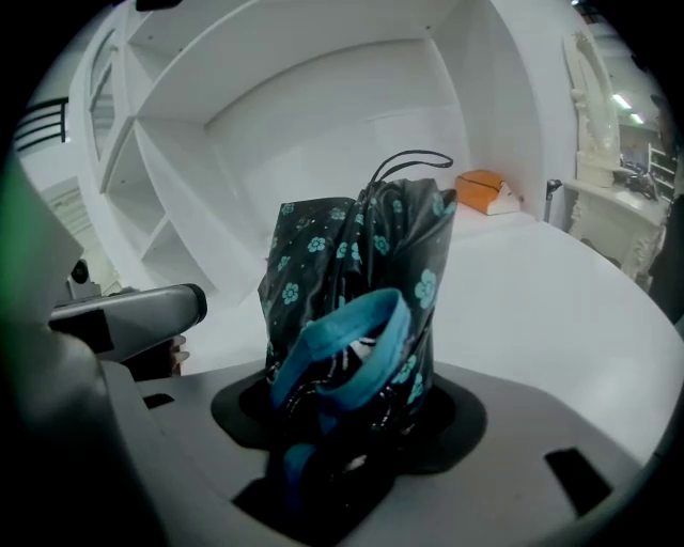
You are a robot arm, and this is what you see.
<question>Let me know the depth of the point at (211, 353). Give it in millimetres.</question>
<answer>260 millimetres.</answer>
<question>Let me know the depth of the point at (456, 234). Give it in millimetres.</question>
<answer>265 millimetres.</answer>
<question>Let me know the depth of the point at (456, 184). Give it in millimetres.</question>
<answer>357 millimetres.</answer>
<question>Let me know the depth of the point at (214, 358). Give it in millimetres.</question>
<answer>246 millimetres.</answer>
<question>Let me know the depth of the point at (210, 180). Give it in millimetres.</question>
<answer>314 millimetres.</answer>
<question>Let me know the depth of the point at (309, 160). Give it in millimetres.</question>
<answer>389 millimetres.</answer>
